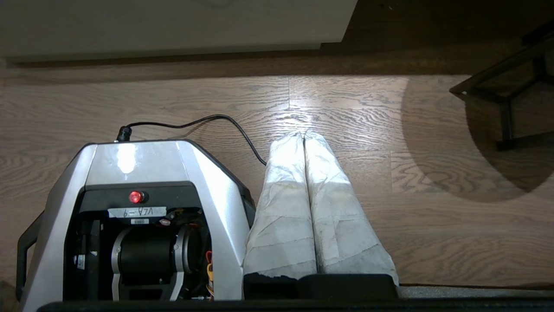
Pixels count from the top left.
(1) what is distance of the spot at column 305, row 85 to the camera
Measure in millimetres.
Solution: 863 millimetres
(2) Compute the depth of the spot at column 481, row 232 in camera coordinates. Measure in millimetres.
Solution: 815 millimetres
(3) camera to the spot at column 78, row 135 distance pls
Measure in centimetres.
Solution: 87.7 centimetres
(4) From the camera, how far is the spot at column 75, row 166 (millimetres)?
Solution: 612 millimetres
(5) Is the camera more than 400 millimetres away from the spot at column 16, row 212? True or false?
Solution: true
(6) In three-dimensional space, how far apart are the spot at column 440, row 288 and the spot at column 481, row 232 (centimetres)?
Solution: 20.7 centimetres
